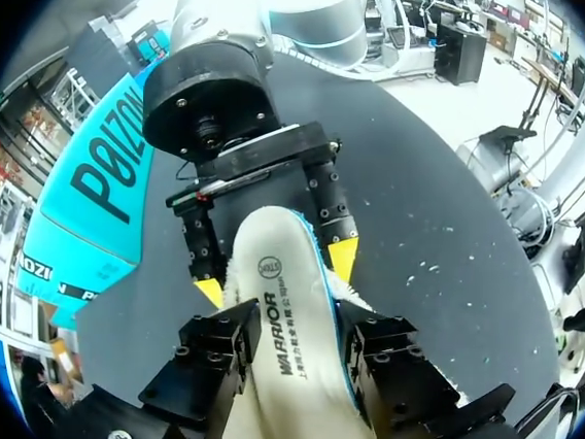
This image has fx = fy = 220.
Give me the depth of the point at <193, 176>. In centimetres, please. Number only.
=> 26.0
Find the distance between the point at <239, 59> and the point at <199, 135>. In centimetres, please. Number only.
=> 4.4
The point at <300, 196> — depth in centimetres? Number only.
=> 20.0
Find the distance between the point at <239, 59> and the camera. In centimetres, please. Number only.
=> 8.4
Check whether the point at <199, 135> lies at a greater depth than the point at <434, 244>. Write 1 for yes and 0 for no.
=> 0
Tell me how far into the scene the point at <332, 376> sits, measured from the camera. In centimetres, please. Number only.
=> 7.9
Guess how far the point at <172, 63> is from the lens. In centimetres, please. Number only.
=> 7.4
